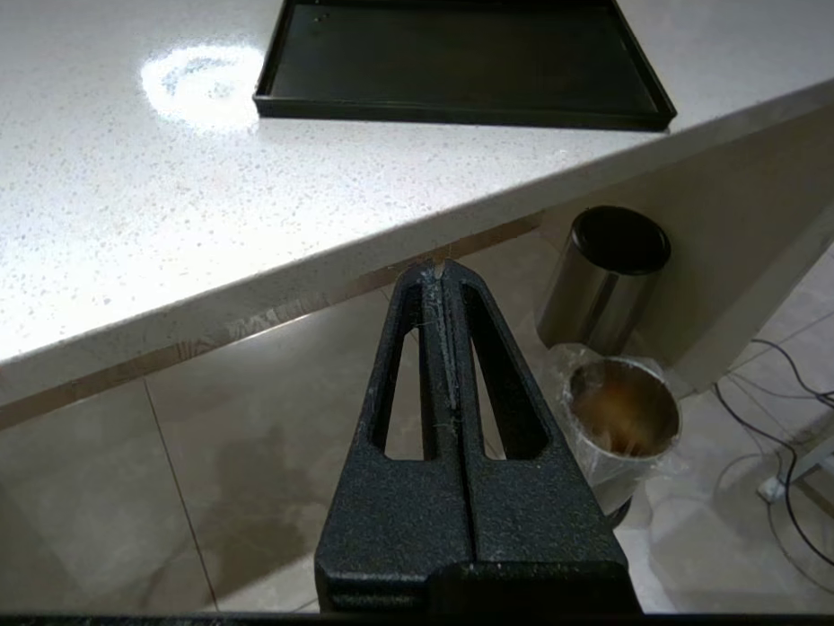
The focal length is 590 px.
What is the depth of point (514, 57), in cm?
57.1
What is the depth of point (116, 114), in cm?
49.2
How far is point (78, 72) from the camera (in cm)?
53.7
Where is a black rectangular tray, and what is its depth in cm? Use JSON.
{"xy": [385, 52], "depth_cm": 57.1}
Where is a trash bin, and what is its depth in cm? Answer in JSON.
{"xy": [617, 251], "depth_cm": 125.0}
